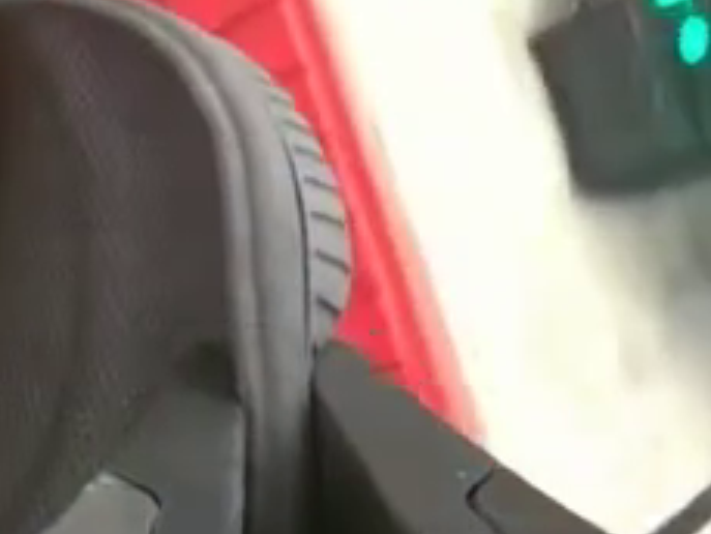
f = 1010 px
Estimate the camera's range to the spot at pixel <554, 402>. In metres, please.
2.43
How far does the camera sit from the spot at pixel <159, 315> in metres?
0.11
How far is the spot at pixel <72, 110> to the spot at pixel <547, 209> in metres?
2.53
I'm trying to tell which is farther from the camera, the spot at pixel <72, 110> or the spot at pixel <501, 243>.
spot at pixel <501, 243>
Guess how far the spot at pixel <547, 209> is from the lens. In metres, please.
2.59
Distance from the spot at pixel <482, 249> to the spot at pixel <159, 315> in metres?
2.26
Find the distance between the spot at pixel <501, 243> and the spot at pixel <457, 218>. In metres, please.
0.15
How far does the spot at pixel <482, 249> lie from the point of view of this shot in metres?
2.36
